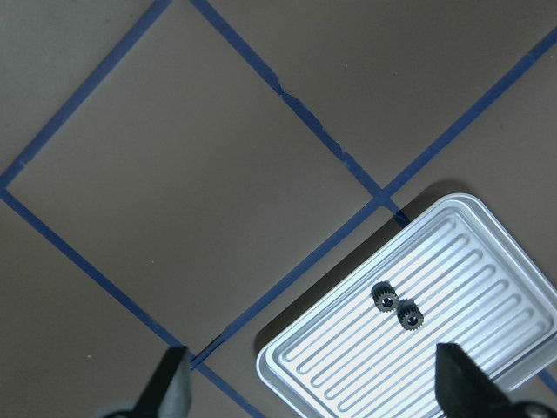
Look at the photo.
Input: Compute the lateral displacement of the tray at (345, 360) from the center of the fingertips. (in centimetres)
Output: Close to 5.0 centimetres to the right.
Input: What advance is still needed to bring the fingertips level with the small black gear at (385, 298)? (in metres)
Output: 0.202 metres in the pointing direction.
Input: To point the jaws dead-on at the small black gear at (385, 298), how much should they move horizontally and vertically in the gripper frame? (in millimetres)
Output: The in-plane displacement from the gripper axis to the small black gear at (385, 298) amounts to 83 millimetres to the right and 45 millimetres down.
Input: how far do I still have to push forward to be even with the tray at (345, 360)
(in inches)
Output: 8.8 inches along the approach axis.
